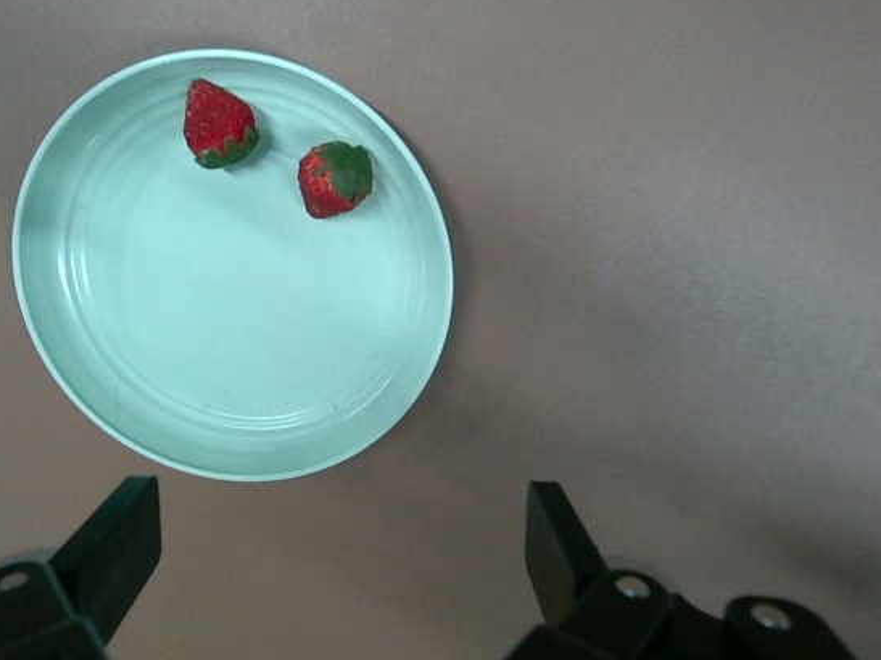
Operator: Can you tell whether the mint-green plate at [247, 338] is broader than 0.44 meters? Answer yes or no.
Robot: no
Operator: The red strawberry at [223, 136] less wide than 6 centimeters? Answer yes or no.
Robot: yes
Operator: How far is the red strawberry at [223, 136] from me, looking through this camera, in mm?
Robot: 255 millimeters
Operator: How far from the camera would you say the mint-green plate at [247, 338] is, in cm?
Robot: 30.5 centimeters
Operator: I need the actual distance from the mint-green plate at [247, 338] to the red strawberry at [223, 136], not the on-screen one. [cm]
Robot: 10.1 centimeters
